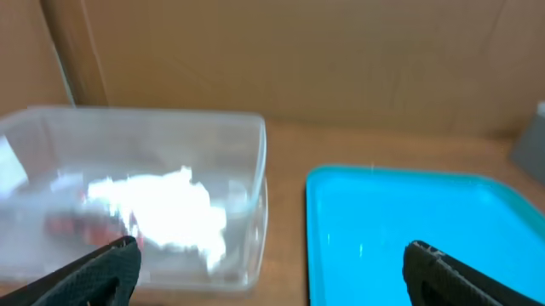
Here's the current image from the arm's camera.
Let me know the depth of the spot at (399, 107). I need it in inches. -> 23.0 inches.
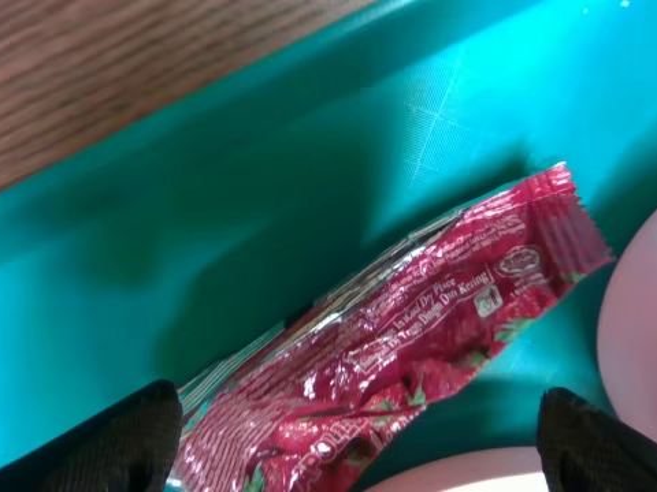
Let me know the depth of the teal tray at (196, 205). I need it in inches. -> 4.7 inches.
